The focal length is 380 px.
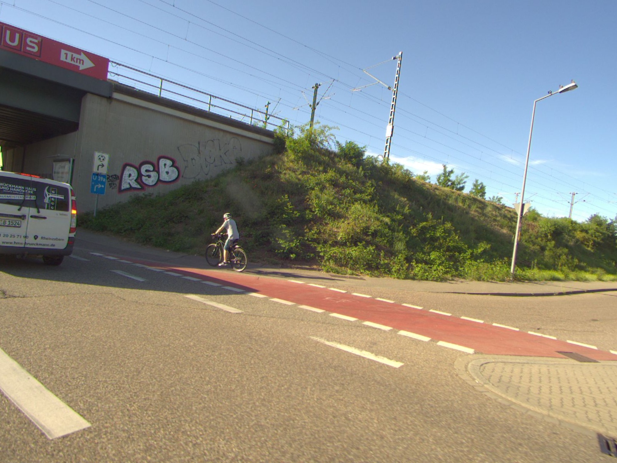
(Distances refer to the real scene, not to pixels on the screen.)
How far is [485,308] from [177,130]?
17.5 m

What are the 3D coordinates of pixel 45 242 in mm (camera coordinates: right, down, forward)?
(-5332, 220, 8010)

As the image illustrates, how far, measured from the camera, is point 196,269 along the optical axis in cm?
1072

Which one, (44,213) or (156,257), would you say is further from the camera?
(156,257)

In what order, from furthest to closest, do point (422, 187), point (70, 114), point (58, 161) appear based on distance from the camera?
1. point (422, 187)
2. point (58, 161)
3. point (70, 114)

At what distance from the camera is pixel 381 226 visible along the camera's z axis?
16.9 m

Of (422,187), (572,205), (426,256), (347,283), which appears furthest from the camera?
(572,205)

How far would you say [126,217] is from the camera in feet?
52.9

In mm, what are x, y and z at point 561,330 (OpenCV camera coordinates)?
(5702, 2146, 8237)

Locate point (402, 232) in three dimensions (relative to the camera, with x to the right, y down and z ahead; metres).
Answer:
(4.35, 0.03, 17.44)

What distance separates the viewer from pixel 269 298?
7762mm

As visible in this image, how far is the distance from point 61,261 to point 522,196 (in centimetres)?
1812

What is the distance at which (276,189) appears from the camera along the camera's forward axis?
18.1 m

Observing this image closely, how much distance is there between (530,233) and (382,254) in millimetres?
23935

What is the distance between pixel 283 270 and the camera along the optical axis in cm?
1264

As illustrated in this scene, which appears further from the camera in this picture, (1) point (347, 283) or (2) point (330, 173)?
(2) point (330, 173)

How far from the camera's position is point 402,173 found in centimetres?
2620

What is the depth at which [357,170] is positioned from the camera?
921 inches

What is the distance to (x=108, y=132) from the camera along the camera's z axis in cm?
1896

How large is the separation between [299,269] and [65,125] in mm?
17046

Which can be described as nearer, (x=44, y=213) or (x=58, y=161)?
(x=44, y=213)

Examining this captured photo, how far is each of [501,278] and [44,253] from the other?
16667 mm

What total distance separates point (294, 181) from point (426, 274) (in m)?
8.27
